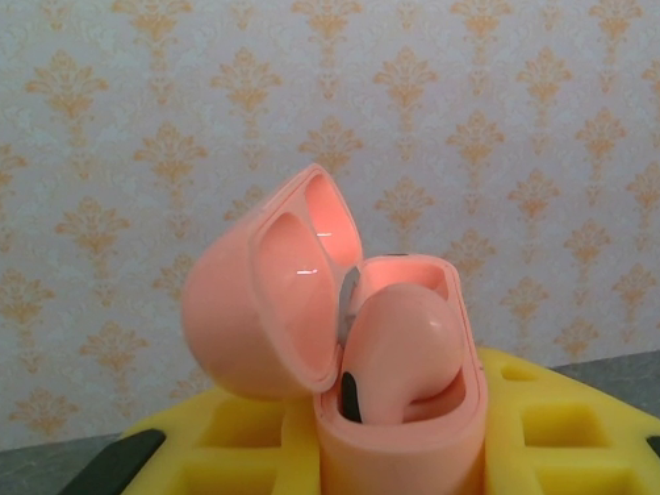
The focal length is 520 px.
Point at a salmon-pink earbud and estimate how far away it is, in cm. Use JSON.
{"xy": [401, 356], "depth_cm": 6.2}
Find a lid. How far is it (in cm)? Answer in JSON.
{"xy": [262, 290], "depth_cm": 5.7}
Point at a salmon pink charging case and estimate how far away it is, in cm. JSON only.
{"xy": [262, 319], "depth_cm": 5.5}
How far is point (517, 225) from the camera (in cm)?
55.8
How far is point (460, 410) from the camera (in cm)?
6.1
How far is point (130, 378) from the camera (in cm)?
51.0
